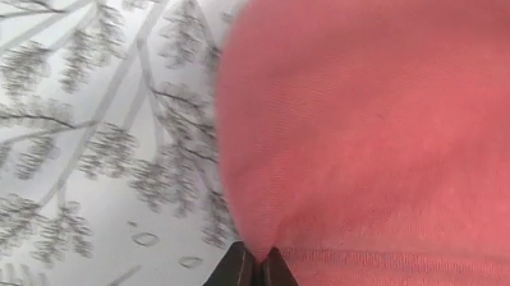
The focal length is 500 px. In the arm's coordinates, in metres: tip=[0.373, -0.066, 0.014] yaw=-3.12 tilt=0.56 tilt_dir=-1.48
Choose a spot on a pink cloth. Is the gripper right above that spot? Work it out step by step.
Pink cloth: at (455, 64)
Where the gripper would land: (255, 256)
Offset right in the image ≈ 0.051 m
Offset up in the image ≈ 0.056 m
Image right, in the arm's axes = (cos(yaw), sin(yaw)) = (cos(-3.12), sin(-3.12)) = (-1.000, -0.022)
Image up, in the arm's axes = (-sin(yaw), cos(yaw)) = (0.022, -1.000)
Move = offset right × image right + offset up × image up = 0.051 × (-1.000, -0.022) + 0.056 × (0.022, -1.000) = (-0.050, -0.057) m
Goal = tip + move = (0.373, -0.066) + (-0.050, -0.057) = (0.323, -0.123) m
Length of the move = √((-0.050)² + (-0.057)²) = 0.076 m
Lined up (within 0.02 m)? 0.076 ≥ 0.02, so no
